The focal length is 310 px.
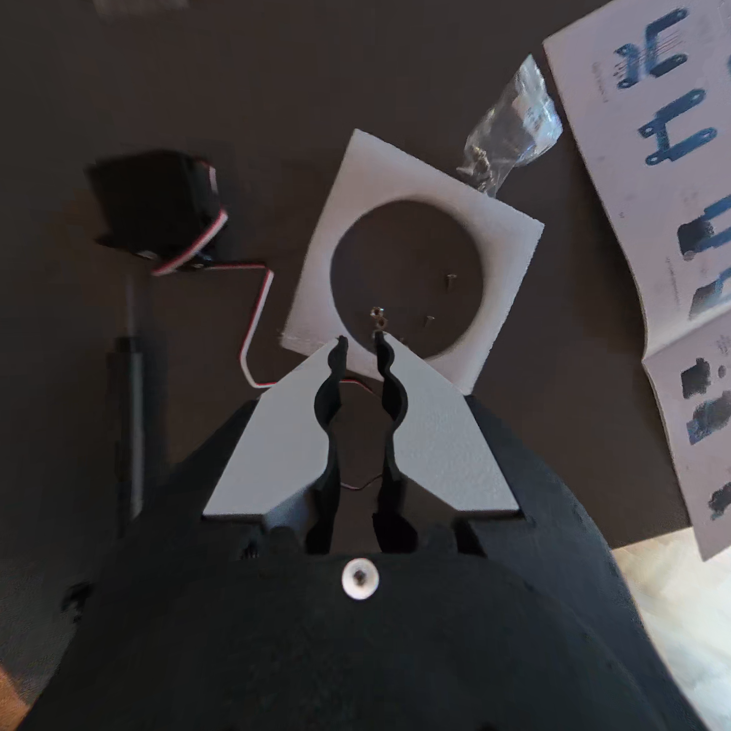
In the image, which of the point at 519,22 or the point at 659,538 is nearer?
the point at 519,22

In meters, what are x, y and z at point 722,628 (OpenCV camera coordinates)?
(2.310, 1.697, 1.983)

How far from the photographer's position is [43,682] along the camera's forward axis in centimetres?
20.0

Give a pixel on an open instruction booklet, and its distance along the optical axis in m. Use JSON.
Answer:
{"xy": [652, 237], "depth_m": 0.191}

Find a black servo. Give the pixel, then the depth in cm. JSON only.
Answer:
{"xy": [158, 205], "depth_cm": 13.9}

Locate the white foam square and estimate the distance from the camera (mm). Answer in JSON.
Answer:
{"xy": [399, 190], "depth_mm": 161}

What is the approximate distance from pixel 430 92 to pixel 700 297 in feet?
0.708

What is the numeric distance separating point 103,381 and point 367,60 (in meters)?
0.220

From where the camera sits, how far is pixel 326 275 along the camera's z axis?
0.166m

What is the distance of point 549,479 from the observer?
0.071 metres

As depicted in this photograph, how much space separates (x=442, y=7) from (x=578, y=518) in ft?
0.769

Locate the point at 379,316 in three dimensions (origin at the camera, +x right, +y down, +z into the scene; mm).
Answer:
(9, -29, 183)

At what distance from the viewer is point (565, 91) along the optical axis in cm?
17.3

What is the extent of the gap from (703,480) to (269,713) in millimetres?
356

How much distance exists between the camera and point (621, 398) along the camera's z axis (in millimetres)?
221

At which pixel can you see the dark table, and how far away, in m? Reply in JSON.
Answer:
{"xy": [197, 79], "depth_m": 0.148}

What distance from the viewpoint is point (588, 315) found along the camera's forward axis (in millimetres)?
204

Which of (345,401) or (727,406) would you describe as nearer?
(345,401)

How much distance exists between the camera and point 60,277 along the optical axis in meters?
0.156

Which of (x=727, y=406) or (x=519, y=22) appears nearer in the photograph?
(x=519, y=22)

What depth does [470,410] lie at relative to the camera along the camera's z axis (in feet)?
0.296
